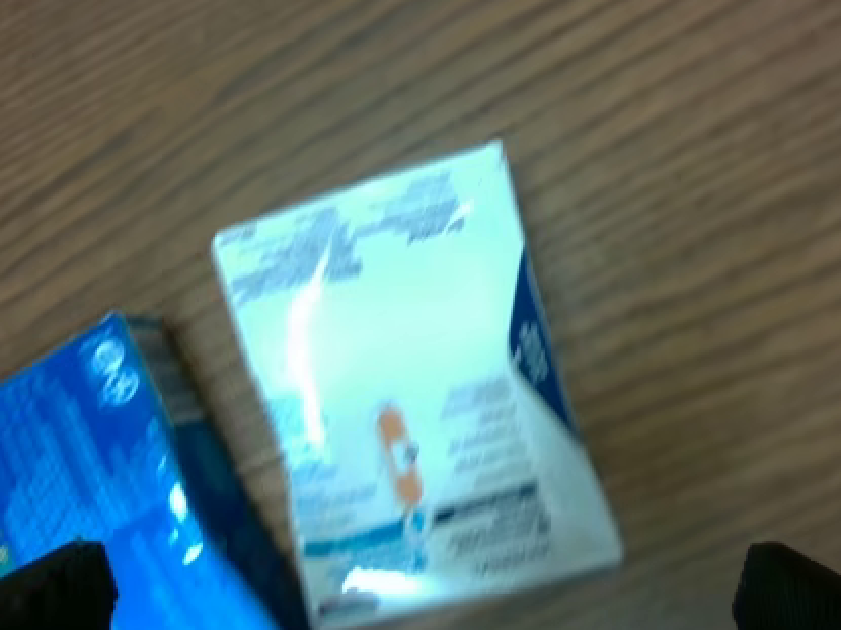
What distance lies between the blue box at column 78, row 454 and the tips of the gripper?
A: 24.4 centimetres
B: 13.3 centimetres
B
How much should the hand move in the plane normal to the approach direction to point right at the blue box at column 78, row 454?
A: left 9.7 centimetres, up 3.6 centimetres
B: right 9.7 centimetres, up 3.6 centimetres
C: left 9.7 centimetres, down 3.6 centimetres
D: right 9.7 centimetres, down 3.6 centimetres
C
